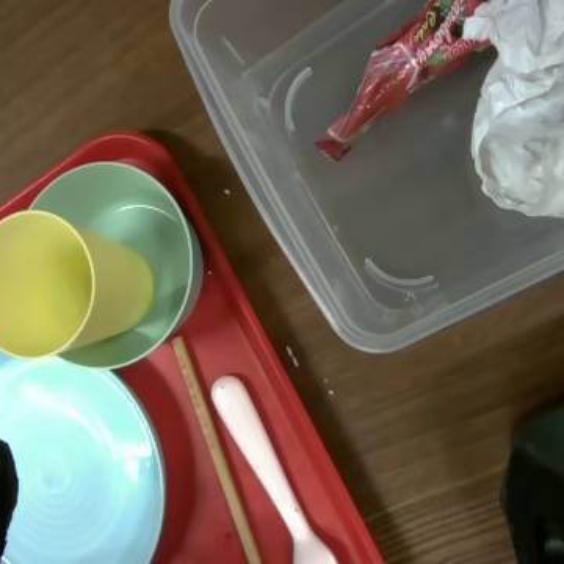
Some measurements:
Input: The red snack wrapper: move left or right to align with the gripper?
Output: left
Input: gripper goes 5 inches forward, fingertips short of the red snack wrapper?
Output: yes
